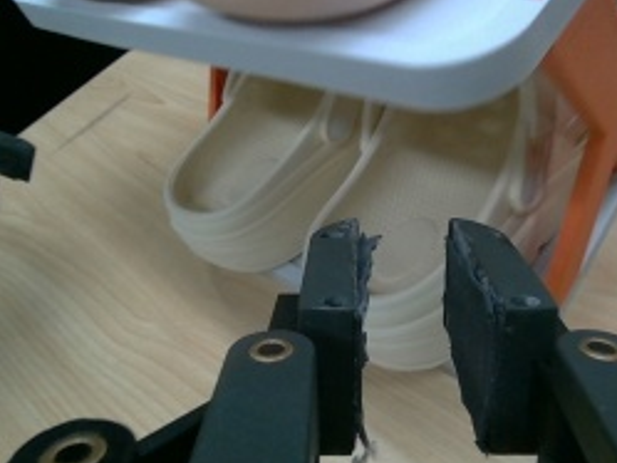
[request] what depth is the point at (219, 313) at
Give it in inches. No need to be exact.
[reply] The camera is 13in from the point at (219, 313).
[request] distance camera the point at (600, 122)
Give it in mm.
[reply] 191mm, roughly.
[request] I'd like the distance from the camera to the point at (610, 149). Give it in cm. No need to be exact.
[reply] Estimated at 21cm.
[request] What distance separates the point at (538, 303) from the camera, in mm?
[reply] Looks like 72mm.
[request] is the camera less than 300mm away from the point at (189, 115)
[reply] No
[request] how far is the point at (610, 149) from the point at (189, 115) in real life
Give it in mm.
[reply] Roughly 349mm in a straight line.
